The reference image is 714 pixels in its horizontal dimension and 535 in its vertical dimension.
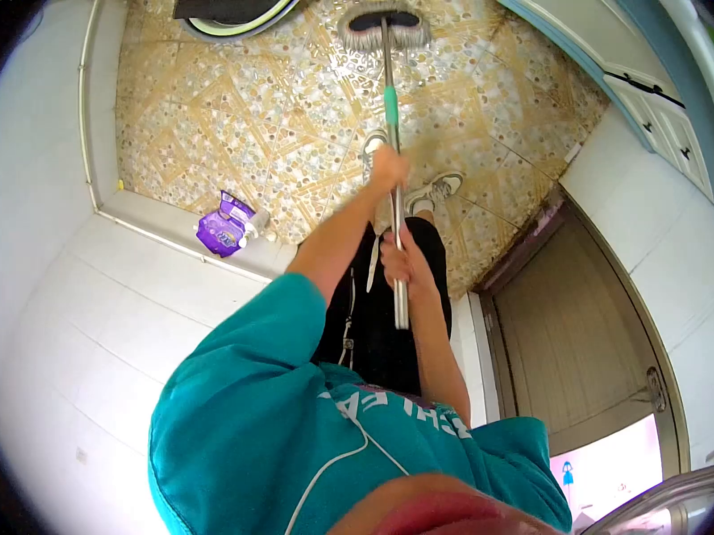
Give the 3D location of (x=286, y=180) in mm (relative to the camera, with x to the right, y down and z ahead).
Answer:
(-304, -372, 1104)

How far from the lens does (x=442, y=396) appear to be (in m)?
0.400

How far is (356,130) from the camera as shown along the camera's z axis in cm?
93.7

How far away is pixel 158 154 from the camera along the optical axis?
100.0cm

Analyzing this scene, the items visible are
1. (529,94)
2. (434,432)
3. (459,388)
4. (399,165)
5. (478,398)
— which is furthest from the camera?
(478,398)

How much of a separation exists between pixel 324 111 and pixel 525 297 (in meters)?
1.185

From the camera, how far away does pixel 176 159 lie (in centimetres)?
102.0

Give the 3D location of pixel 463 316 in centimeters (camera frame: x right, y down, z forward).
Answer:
(55.1, 25.6, 133.2)

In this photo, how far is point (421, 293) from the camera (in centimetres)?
44.3

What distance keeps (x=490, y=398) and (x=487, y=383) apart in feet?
0.238

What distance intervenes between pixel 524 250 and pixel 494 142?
562mm

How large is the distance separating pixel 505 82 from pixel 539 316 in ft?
3.182

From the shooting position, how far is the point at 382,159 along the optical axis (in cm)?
47.0

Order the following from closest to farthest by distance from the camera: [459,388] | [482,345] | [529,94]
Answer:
1. [459,388]
2. [529,94]
3. [482,345]

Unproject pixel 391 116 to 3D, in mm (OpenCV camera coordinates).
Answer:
(70, -321, 515)

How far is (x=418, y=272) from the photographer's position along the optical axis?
1.475 feet

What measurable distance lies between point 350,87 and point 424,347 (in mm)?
873

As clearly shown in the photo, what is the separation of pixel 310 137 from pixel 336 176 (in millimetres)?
199

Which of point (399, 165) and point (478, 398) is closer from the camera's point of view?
point (399, 165)

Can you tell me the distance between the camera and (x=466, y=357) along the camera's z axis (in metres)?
1.204

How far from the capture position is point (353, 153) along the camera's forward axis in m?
1.003

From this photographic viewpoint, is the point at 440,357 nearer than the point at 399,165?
Yes

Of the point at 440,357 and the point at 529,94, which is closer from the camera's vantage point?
the point at 440,357
